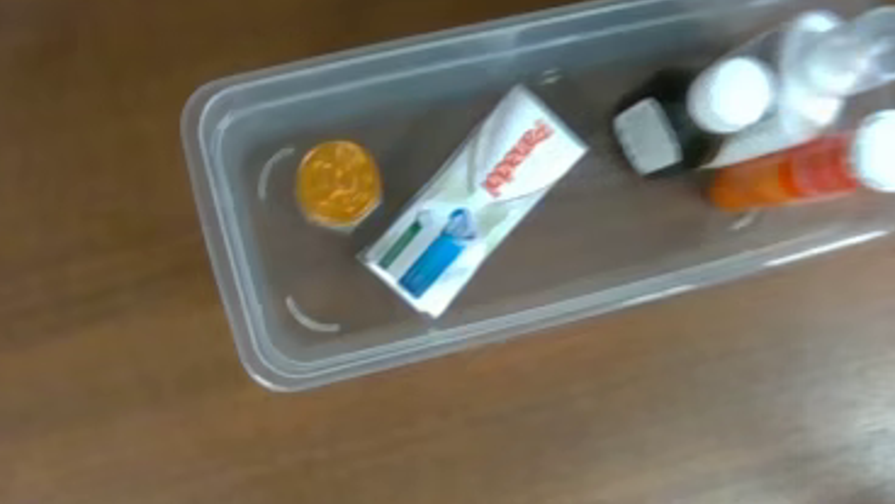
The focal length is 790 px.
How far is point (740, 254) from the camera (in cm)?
47.1
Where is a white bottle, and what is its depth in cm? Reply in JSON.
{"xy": [837, 57], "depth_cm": 34.1}
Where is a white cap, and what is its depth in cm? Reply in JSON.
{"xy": [735, 86], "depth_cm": 34.6}
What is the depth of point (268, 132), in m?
0.412
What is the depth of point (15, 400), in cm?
40.5
